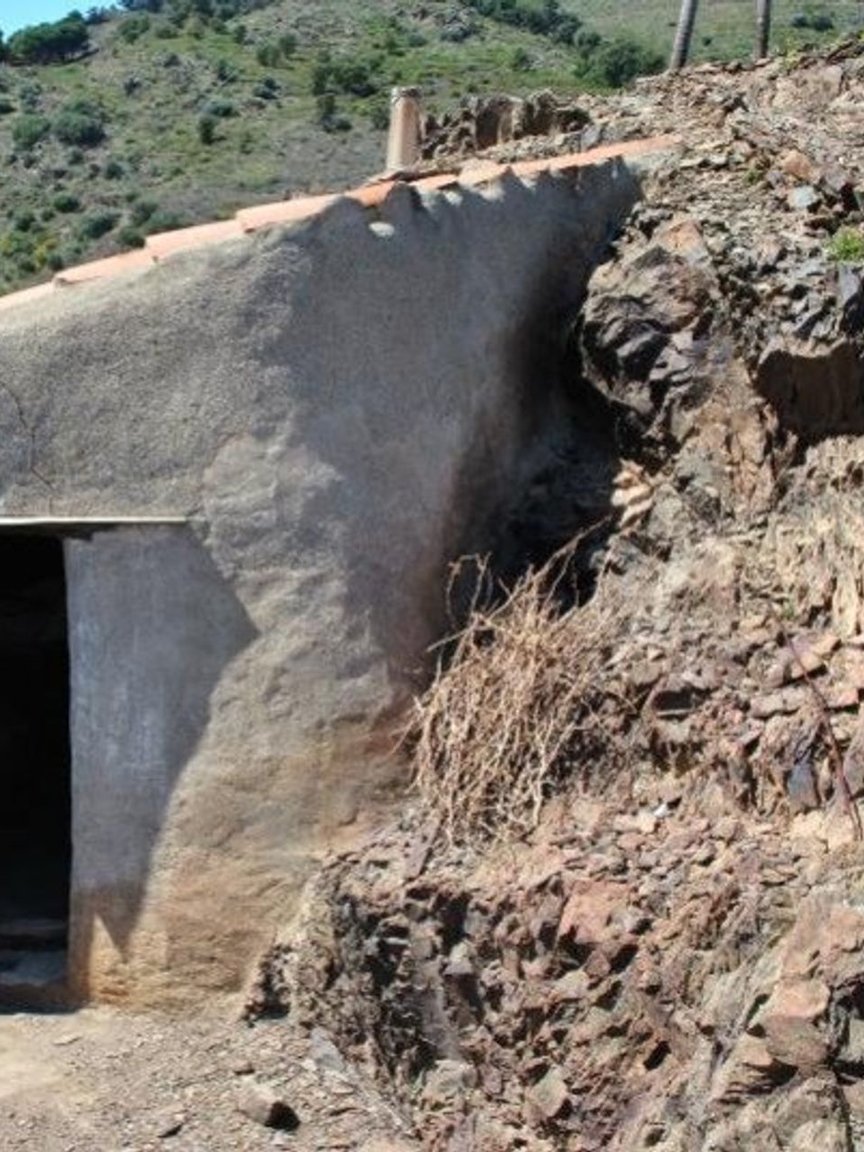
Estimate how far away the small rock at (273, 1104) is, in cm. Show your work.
Edges: (242, 1087), (294, 1131)
Physical size ≈ 26.0 cm
Size in pixels = √((294 − 242)² + (1131 − 1087)²) = 68 px
Focal length ≈ 1510 px
Depth = focal length × physical size / size in pixels = 1510 × 26.0 / 68 = 577.4 cm
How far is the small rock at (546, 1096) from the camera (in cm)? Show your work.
Edges: (540, 1078), (559, 1116)
Physical size ≈ 13.8 cm
Size in pixels = √((559 − 540)² + (1116 − 1078)²) = 42 px
Depth = focal length × physical size / size in pixels = 1510 × 13.8 / 42 = 496.1 cm
